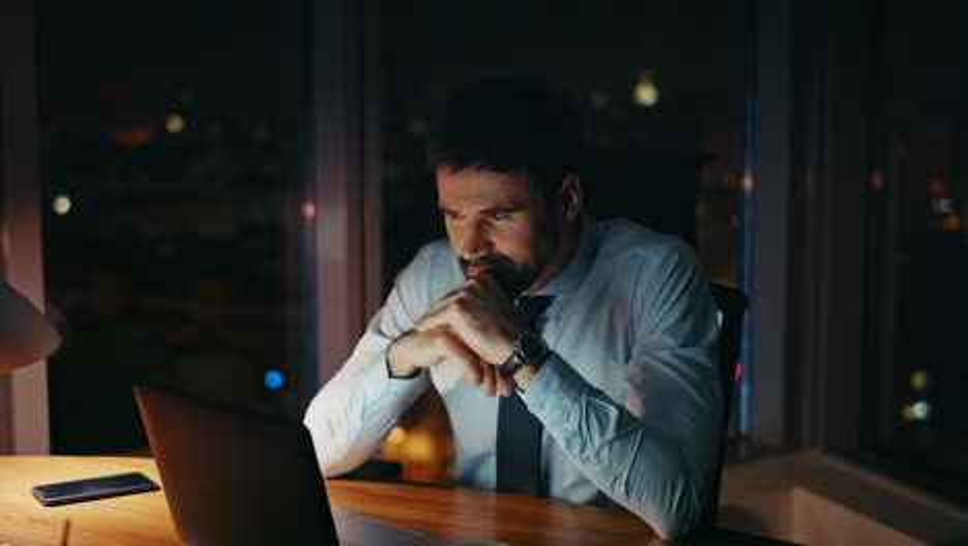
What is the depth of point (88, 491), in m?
1.647
